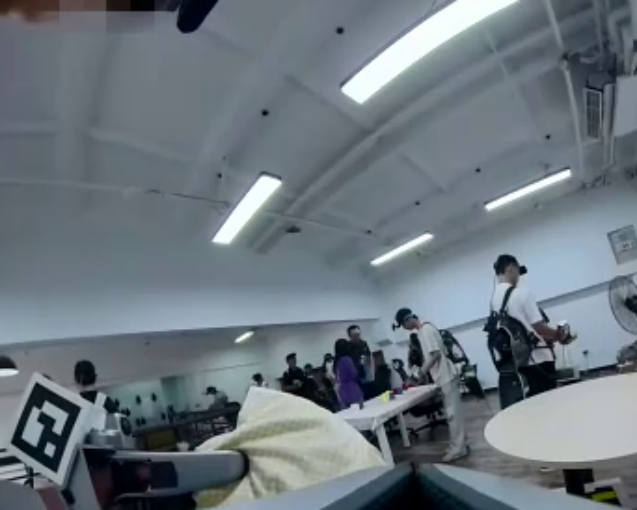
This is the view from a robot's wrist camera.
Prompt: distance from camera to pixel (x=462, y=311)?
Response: 17.2 feet.

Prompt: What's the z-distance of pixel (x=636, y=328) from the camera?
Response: 6.9 feet.

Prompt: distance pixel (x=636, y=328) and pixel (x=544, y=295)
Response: 6.3 feet.

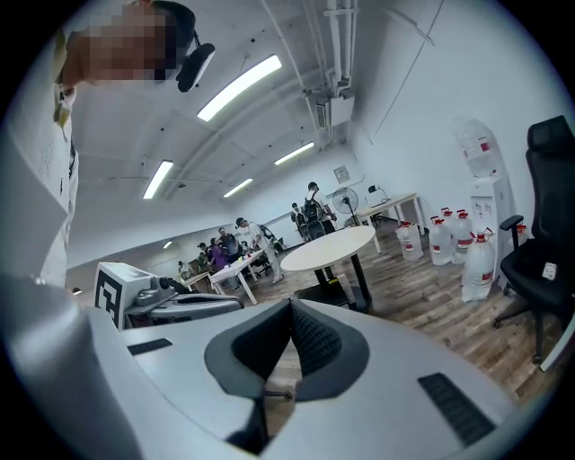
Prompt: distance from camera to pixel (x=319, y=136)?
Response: 13.6 feet.

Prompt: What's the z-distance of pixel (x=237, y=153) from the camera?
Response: 12.4 feet.

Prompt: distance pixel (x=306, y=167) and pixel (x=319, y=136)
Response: 4.8 feet.

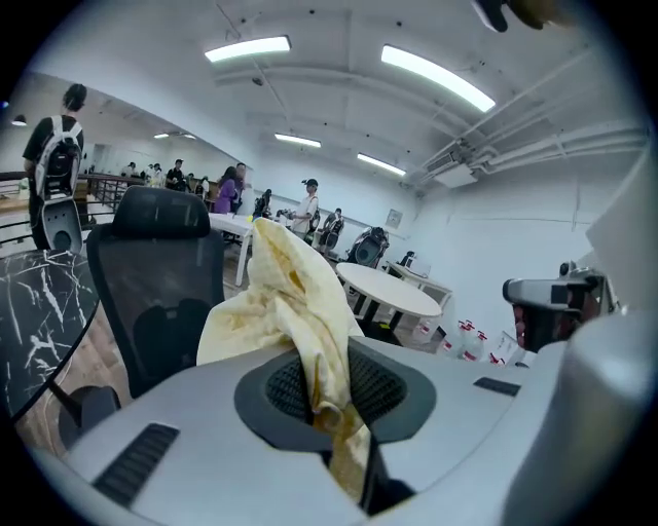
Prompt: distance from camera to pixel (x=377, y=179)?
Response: 16.9 feet.

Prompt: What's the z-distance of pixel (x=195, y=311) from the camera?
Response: 1.7 feet.

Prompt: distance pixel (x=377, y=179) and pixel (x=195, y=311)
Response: 19.9 feet.

